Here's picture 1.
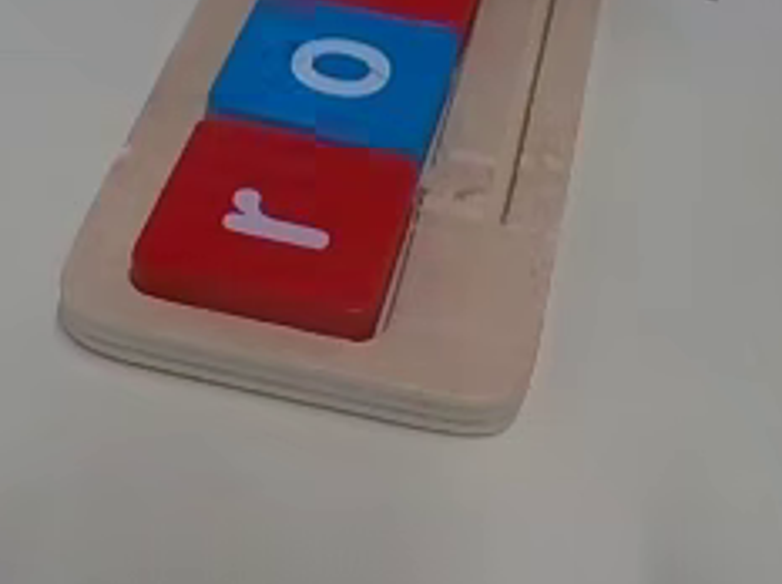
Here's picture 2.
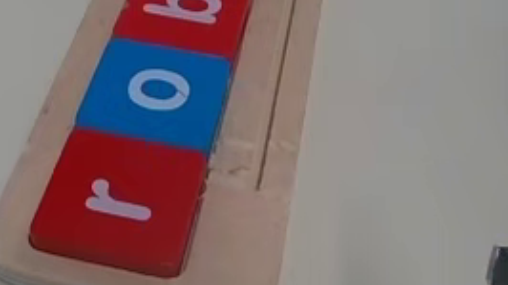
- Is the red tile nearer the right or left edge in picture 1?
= left
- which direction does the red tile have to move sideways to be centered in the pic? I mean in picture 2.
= right
